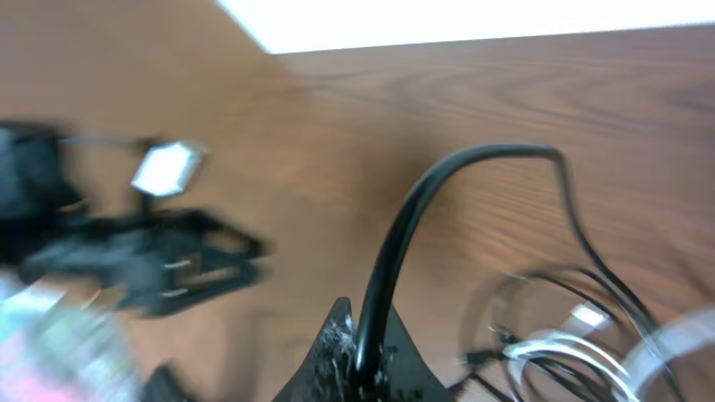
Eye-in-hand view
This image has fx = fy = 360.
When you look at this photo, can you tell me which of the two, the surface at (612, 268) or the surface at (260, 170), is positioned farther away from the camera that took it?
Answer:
surface at (260, 170)
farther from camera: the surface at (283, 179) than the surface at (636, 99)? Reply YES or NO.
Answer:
YES
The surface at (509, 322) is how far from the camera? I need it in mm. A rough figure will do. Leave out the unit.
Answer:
375
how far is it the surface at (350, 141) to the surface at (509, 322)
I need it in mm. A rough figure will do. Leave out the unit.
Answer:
401
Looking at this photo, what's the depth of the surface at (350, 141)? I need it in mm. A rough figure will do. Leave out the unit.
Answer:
655
